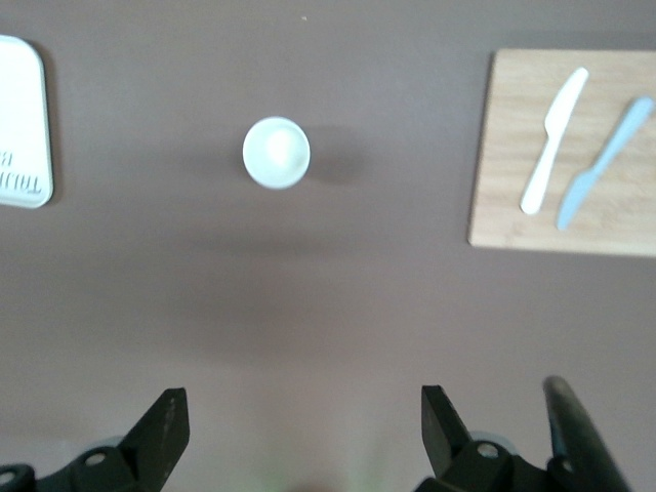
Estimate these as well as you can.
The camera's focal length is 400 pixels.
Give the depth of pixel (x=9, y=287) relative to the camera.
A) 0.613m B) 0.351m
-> A) 0.613m
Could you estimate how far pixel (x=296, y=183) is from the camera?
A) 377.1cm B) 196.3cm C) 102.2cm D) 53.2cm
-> D) 53.2cm
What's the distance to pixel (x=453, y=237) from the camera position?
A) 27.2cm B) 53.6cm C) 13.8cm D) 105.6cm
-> B) 53.6cm
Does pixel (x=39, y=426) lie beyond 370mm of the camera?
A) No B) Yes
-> B) Yes
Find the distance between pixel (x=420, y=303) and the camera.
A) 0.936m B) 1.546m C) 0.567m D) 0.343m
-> C) 0.567m
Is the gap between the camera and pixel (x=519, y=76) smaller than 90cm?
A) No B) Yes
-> B) Yes
